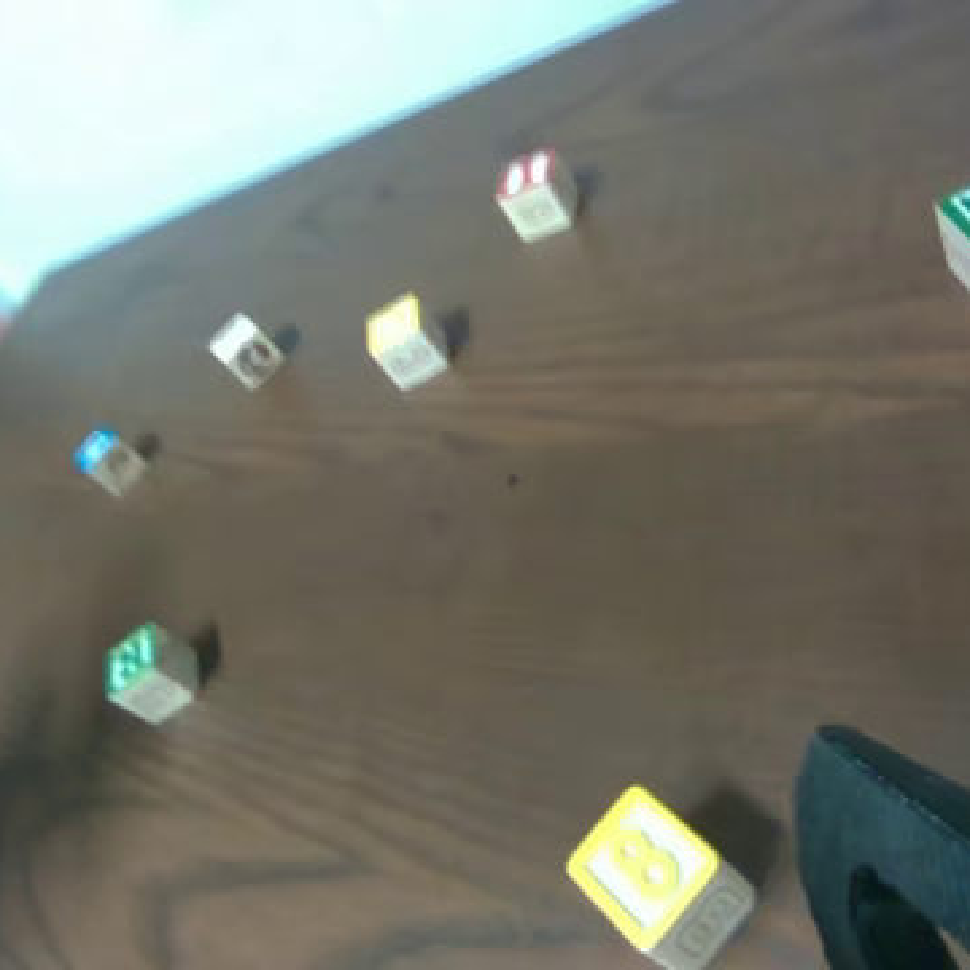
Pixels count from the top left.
What gripper opening do I need for the green cube near (152, 661)? No need to be exact. Write numbers in words.
Forty-five millimetres

the depth at the green cube near (152, 661)? No need to be exact. Write numbers in words.
Three hundred ninety-four millimetres

What's the depth of the yellow block near (392, 324) in this frame? No need to be exact. Write numbers in words.
Four hundred thirty-nine millimetres

